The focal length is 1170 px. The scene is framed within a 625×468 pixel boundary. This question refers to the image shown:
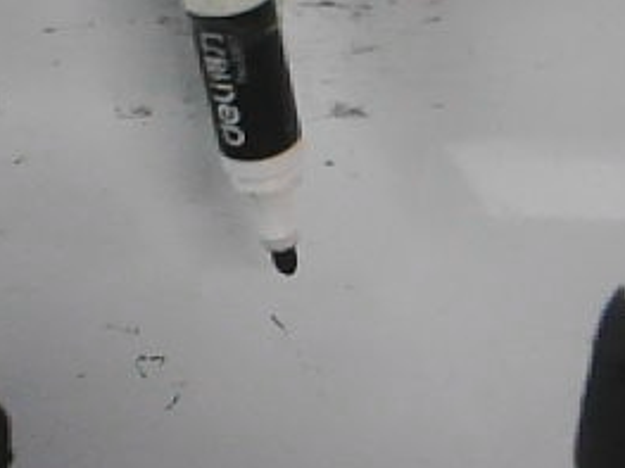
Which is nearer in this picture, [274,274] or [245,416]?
[274,274]

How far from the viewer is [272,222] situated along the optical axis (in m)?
0.206

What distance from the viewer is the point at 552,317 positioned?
0.825 feet

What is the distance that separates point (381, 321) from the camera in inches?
9.97

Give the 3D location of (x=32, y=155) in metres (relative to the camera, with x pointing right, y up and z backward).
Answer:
(-0.054, 0.015, -0.225)

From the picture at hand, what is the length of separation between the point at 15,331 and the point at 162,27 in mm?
82

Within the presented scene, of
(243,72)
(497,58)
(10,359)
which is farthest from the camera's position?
(10,359)

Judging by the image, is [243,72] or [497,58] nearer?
[243,72]

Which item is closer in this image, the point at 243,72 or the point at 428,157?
the point at 243,72

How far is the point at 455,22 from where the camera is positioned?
0.682ft

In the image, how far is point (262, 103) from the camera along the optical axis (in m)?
0.188

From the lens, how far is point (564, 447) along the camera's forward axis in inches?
10.88

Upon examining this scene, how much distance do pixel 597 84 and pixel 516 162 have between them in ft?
0.072

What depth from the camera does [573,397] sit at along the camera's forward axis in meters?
0.266

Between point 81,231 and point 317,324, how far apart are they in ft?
0.178

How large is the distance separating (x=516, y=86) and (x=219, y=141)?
5.8cm

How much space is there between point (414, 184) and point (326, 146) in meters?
0.019

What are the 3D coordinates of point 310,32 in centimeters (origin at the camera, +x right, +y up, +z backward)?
(0.0, 3.7, -20.9)

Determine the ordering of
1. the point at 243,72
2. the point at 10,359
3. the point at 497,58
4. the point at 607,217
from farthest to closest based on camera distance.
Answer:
the point at 10,359, the point at 607,217, the point at 497,58, the point at 243,72

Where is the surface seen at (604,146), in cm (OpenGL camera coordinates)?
(5.6, 1.7, -22.4)

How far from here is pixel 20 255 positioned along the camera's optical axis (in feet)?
0.790

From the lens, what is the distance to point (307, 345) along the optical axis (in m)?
0.258

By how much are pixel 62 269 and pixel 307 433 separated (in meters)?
0.070
